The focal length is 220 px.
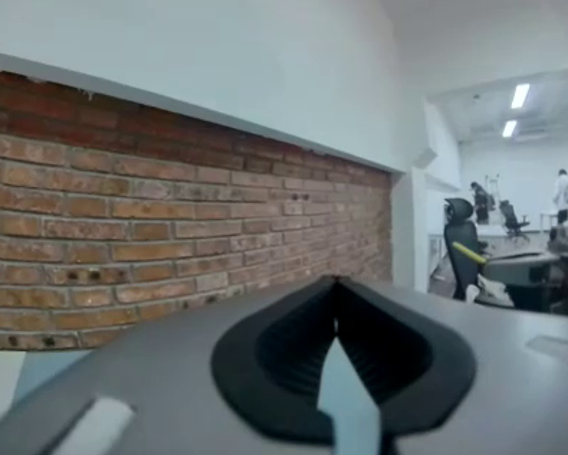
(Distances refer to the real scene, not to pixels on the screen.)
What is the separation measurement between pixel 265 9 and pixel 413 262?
192.4 cm

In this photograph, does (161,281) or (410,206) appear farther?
(410,206)

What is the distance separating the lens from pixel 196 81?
0.489m

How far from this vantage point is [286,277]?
94.9 cm

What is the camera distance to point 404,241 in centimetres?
165.3

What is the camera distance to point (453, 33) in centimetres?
102.0

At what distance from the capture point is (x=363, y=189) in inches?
52.94

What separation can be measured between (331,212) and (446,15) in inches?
84.76

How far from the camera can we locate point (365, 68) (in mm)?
1048

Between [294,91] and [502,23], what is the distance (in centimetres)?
201.6

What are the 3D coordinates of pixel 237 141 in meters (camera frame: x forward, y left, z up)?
(0.746, 0.173, 0.298)

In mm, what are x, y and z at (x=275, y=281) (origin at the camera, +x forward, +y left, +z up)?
(910, 37, -218)

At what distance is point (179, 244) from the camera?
0.660 meters

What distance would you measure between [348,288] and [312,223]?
3.095 ft

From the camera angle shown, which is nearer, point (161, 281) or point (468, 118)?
point (161, 281)

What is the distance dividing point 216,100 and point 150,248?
1.478 feet

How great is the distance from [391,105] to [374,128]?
1.484ft

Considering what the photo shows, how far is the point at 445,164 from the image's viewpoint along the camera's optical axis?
9.868 feet

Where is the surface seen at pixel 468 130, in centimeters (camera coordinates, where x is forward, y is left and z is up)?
(364.0, -433.6, 212.9)

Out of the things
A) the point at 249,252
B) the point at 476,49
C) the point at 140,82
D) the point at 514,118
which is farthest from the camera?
the point at 514,118

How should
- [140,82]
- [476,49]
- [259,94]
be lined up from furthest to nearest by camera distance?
1. [476,49]
2. [259,94]
3. [140,82]

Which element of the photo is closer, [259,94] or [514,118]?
[259,94]

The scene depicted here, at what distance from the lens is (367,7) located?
1.054 metres
